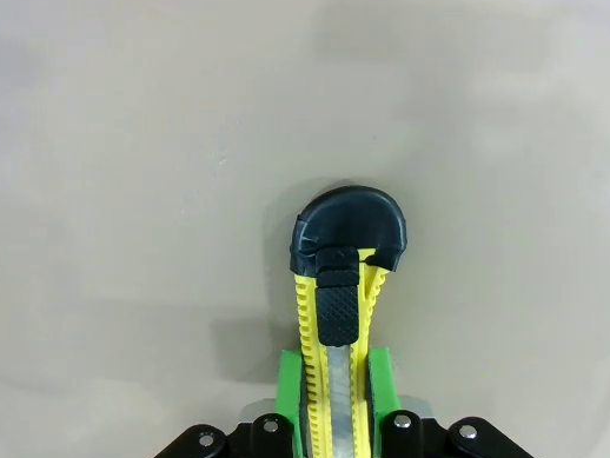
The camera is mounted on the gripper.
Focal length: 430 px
Prompt: Figure out whether the spot at 34,413 or the spot at 516,161 is nearer the camera.
Response: spot at 516,161

Prompt: I'd like to know the distance between the spot at 28,392 and the spot at 444,70. In cm, please. Round it. Number only.
Response: 23

Prompt: Guess how far the spot at 28,392 is from the lens. In cm, please. Round it. Number only.
Response: 17

Prompt: Between the spot at 444,70 and the spot at 207,273, what's closest to the camera?
Response: spot at 444,70

